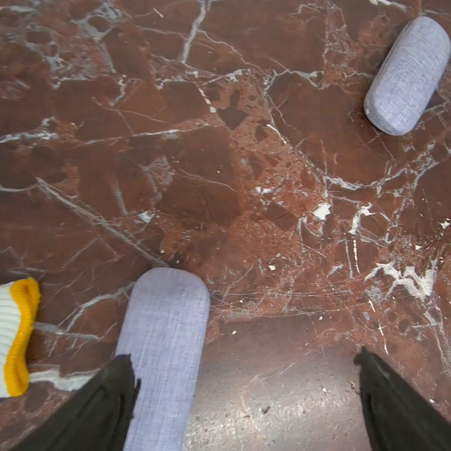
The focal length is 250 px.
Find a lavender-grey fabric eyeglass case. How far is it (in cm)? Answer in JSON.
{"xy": [406, 82], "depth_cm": 27.5}
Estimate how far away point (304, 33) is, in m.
0.302
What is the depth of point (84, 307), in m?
0.203
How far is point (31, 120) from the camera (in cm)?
21.9
